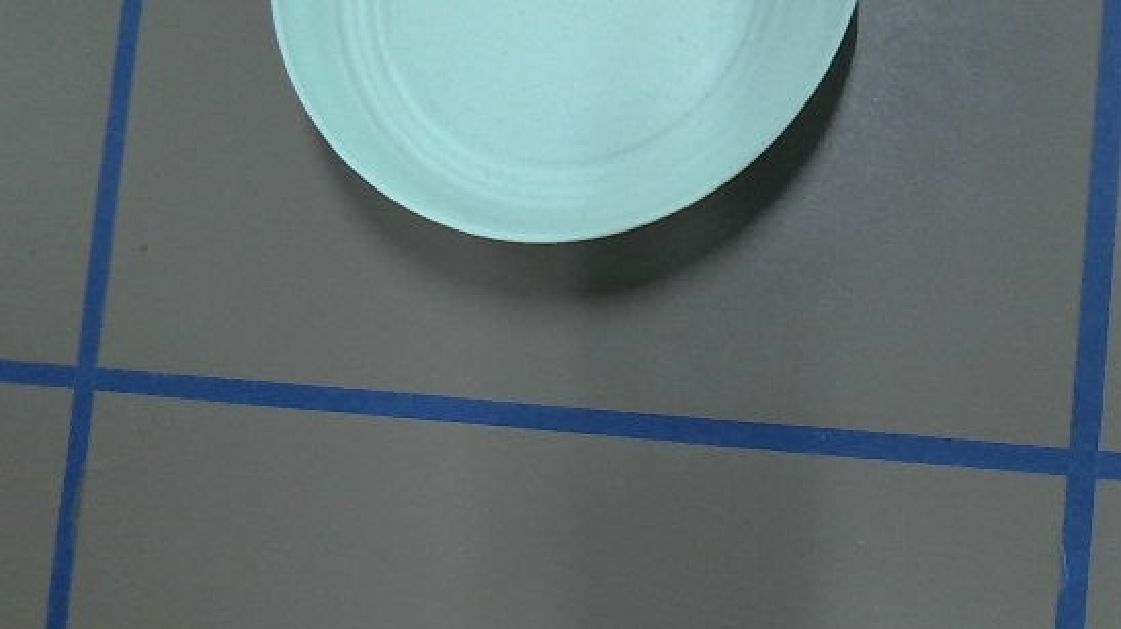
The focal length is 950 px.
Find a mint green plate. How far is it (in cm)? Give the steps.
Pixel: (525, 95)
Endpoints: (300, 96), (808, 96)
Size in the image = 808 - 300 = 508 px
Actual size ≈ 19.6 cm
Distance = focal length × actual size / size in the image = 950 × 19.6 / 508 = 36.7 cm
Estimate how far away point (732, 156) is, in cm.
35.5
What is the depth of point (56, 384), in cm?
41.9
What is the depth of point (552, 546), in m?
0.379
